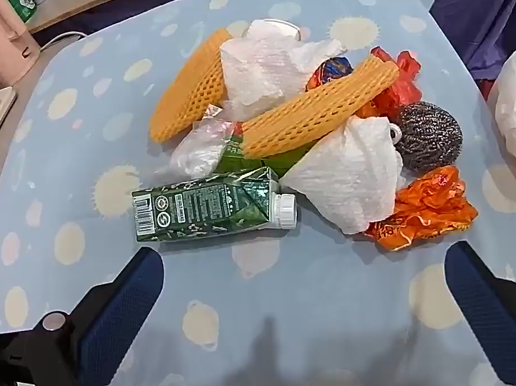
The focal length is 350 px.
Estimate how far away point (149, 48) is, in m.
0.479
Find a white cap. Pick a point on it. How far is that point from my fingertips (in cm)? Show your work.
Where the fingertips would meet: pixel (300, 234), depth: about 13.1 cm
White cap: pixel (283, 217), depth: about 26.0 cm
Forward = object depth - fingertip depth = 26.0 - 13.1 = 12.9 cm
Right of the fingertips: about -1.3 cm
Down from the fingertips: about 2.1 cm
Straight-line distance = sqrt(forward^2 + right^2 + down^2) = sqrt(12.9^2 + (-1.3)^2 + 2.1^2) = 13.1 cm
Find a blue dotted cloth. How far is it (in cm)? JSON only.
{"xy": [305, 366], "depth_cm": 22.0}
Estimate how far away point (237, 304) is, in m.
0.256
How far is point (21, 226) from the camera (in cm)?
32.9
